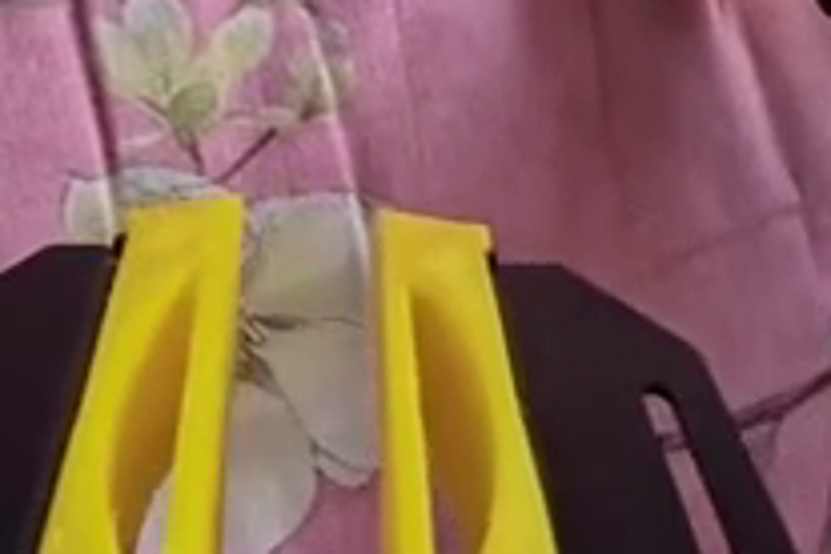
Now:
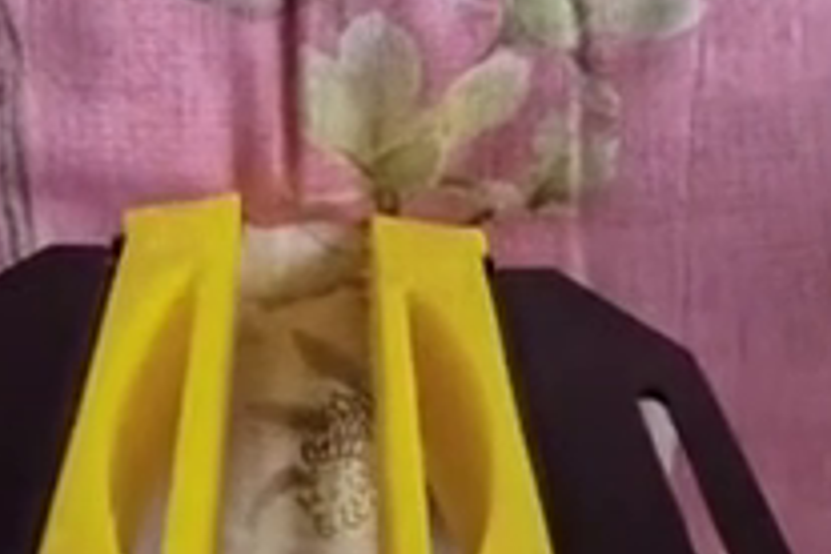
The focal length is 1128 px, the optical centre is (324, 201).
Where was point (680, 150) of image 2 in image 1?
[396, 61]
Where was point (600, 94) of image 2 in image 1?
[329, 29]
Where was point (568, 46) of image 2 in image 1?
out of view
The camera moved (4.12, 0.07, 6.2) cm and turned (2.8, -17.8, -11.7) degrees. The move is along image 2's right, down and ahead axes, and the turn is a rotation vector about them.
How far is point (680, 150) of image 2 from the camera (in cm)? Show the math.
In image 1: (396, 61)
Lens distortion: too large to triangulate
Depth by eye ≈ 21.0 cm
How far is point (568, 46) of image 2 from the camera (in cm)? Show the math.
In image 1: out of view, so can't triangulate
Depth by eye ≈ 21.3 cm
